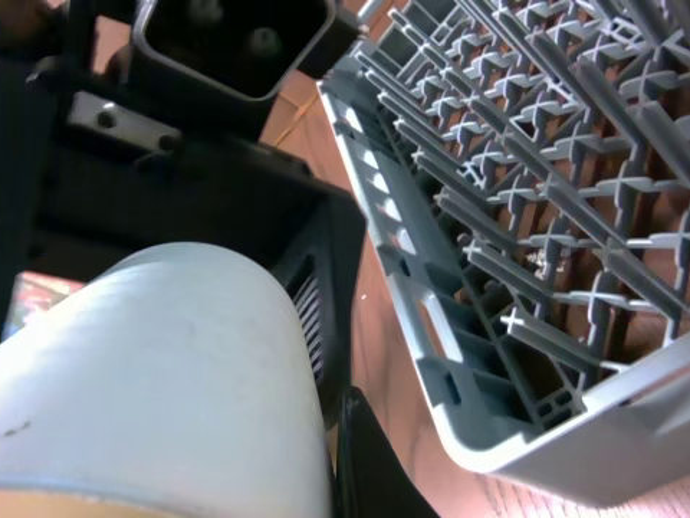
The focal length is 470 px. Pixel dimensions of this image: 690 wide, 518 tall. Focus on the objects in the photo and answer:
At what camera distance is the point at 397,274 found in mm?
307

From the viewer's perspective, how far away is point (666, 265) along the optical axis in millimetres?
275

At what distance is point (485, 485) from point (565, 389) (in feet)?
0.287

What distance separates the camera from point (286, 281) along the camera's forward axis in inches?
6.65

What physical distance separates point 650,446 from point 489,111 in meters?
0.226

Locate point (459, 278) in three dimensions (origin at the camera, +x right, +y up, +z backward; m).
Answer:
(0.089, -0.015, -0.370)

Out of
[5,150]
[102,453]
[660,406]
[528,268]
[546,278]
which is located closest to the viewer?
[102,453]

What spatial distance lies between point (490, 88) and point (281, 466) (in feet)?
1.499

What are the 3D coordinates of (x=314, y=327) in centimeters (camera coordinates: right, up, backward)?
(-1.0, -2.2, -14.8)

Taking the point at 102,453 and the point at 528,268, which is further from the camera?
the point at 528,268

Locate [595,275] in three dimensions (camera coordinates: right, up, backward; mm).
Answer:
(160, -10, -306)

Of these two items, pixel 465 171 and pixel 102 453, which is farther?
pixel 465 171

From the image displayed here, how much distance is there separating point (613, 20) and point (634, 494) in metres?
0.327

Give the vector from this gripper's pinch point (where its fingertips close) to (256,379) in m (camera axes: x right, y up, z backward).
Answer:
(-0.009, 0.015, 0.019)

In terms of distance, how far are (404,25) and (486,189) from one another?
0.212m

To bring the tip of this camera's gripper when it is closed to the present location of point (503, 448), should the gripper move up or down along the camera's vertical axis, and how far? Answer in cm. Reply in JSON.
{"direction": "down", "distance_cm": 4.8}

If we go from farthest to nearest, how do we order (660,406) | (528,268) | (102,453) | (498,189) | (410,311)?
(498,189), (528,268), (410,311), (660,406), (102,453)

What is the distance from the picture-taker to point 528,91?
41.2cm

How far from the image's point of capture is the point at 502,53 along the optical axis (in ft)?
1.466

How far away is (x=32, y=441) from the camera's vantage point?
0.166 ft

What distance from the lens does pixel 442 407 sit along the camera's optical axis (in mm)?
239

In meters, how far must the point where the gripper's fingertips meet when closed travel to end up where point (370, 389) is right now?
0.343

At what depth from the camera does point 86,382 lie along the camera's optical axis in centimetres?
6.1

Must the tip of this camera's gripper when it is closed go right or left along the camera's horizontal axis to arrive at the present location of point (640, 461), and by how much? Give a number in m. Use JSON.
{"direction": "right", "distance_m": 0.139}

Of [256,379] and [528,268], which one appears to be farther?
[528,268]

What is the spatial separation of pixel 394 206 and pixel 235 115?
0.258m

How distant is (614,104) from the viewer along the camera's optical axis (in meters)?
0.282
